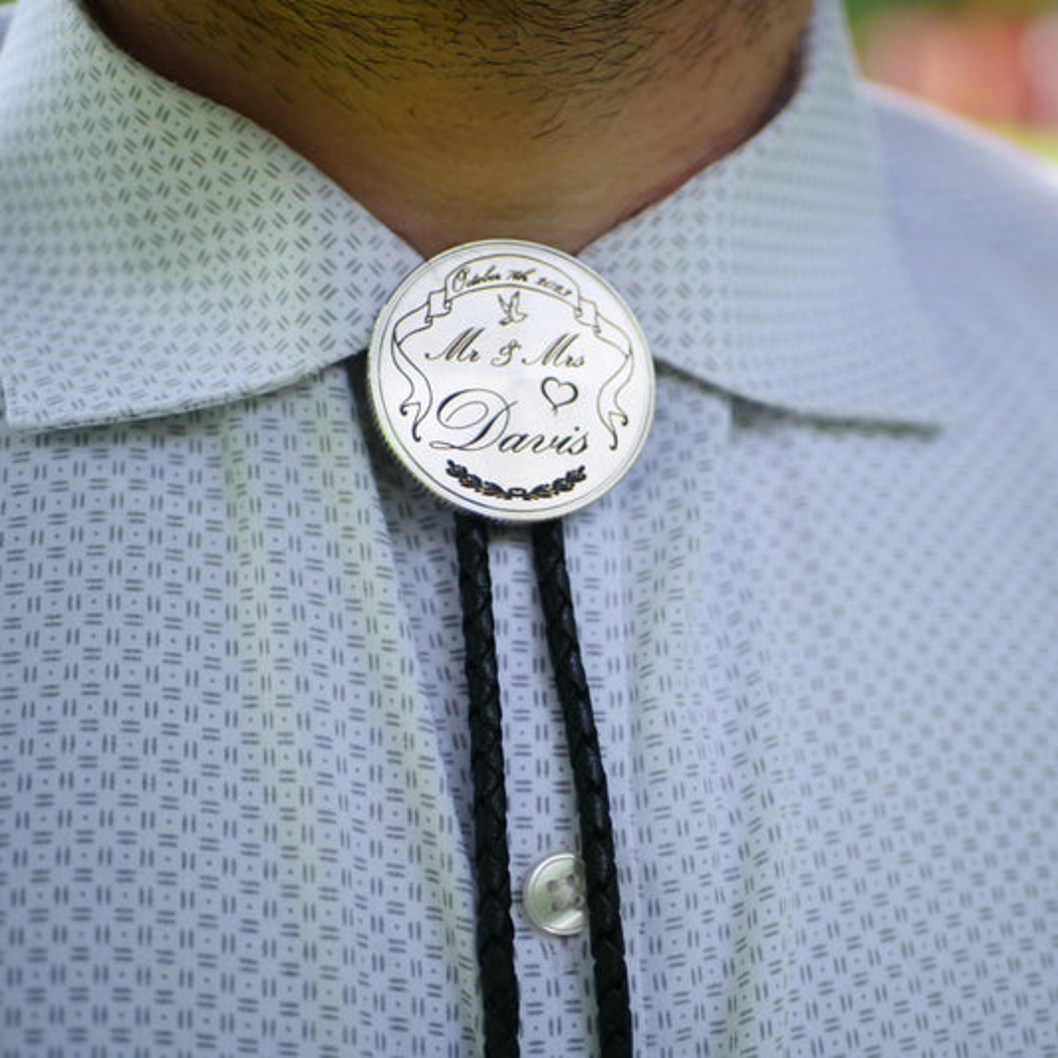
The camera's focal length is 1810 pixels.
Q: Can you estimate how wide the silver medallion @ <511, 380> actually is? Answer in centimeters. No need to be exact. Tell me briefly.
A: The silver medallion @ <511, 380> is roughly 4 centimeters across.
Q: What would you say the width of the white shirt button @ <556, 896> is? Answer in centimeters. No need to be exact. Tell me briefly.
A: The real width of the white shirt button @ <556, 896> is roughly 1 centimeter.
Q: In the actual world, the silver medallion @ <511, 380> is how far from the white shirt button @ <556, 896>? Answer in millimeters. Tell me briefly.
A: The Euclidean distance from the silver medallion @ <511, 380> to the white shirt button @ <556, 896> measures 69 millimeters.
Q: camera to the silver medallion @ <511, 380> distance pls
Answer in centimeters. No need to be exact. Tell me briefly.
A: Relative to the camera, the silver medallion @ <511, 380> sits at a depth of 25 centimeters.
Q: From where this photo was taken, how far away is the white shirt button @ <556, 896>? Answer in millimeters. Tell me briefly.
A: The white shirt button @ <556, 896> is at a depth of 234 millimeters.
